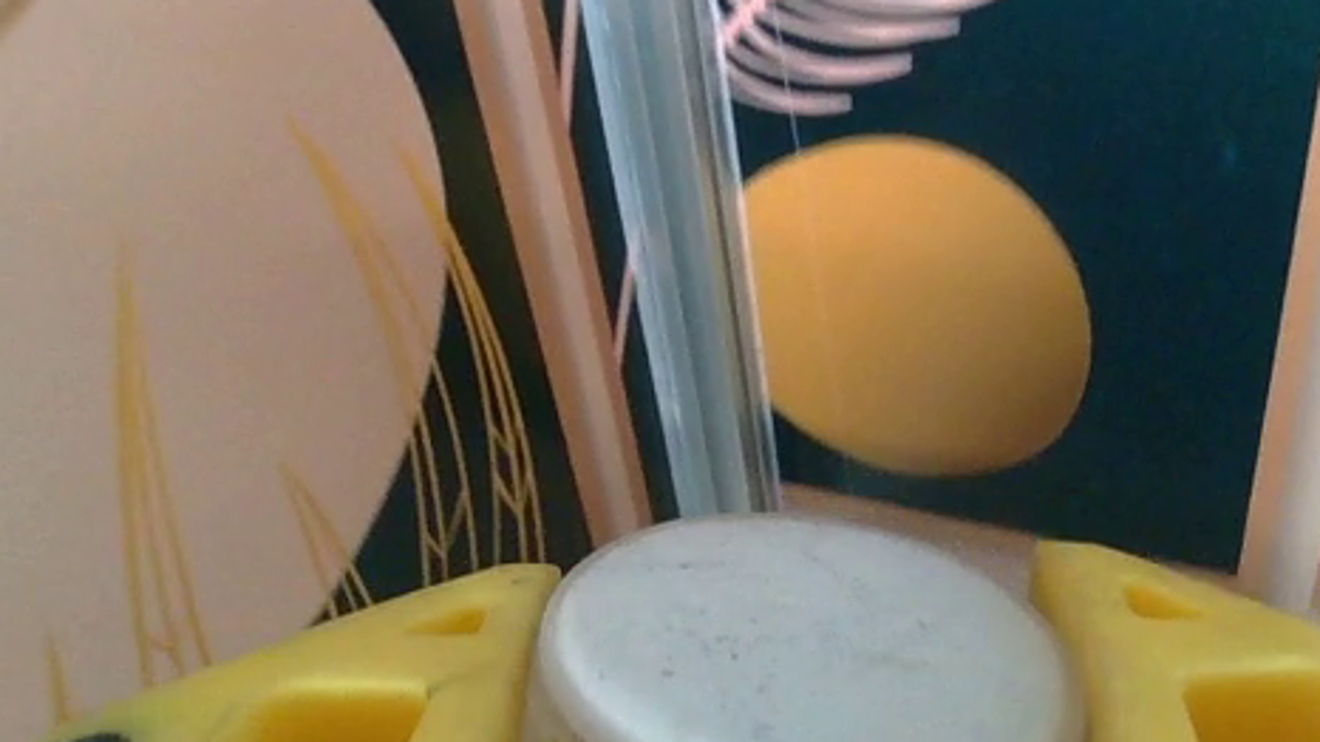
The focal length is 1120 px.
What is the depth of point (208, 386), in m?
0.28
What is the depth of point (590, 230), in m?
0.44
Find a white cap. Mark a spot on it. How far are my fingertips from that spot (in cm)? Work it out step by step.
Where the fingertips would meet: pixel (773, 615), depth ≈ 9.4 cm
White cap: pixel (791, 698), depth ≈ 6.8 cm
Forward = object depth - fingertip depth = 6.8 - 9.4 = -2.6 cm
Right of the fingertips ≈ 0.1 cm
Down from the fingertips ≈ -0.4 cm
Straight-line distance = √(forward² + right² + down²) = √((-2.6)² + 0.1² + (-0.4)²) = 2.6 cm
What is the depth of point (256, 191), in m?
0.29
